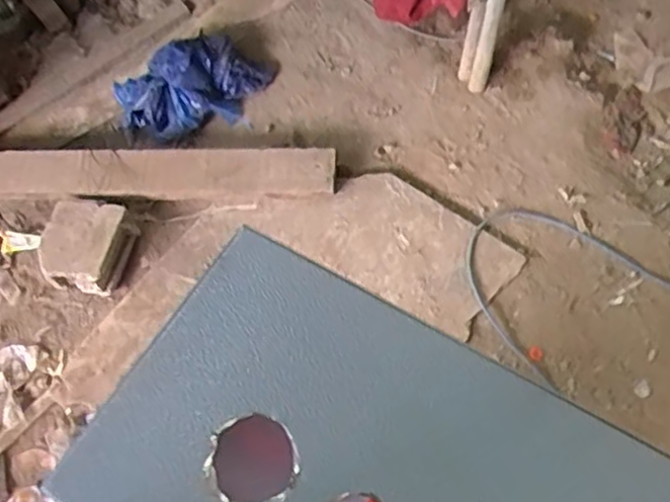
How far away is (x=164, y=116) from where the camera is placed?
1.63 m

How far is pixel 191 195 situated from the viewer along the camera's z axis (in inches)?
61.73

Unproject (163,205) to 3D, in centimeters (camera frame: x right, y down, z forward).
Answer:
(-40.9, -10.7, 157.9)

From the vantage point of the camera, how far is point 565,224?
1543 mm

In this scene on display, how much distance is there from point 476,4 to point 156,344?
148.0cm

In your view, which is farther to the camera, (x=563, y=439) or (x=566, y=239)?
(x=566, y=239)

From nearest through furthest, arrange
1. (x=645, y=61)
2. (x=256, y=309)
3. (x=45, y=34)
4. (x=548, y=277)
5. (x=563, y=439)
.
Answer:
(x=563, y=439), (x=256, y=309), (x=548, y=277), (x=45, y=34), (x=645, y=61)

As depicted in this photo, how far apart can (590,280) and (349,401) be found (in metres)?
1.23

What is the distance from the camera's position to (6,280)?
1.56 m

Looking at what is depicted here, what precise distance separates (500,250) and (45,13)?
116.8 cm

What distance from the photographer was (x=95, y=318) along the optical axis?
1.50m

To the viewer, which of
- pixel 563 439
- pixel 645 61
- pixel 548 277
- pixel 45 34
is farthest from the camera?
pixel 645 61

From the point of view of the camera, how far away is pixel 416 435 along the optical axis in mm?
371

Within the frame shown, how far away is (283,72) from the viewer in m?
1.69

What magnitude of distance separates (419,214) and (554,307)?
14.42 inches

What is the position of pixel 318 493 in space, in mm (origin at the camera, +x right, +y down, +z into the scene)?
(-9, 133, 362)

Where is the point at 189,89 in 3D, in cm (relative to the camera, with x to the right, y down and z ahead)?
(-35.4, -39.4, 161.8)

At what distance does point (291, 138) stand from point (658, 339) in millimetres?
981

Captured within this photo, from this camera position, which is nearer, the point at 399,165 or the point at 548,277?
the point at 548,277

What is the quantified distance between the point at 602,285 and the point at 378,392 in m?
1.22

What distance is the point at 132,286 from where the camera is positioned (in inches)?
60.15

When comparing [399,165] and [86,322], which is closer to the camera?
[86,322]

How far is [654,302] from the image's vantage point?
4.766 feet
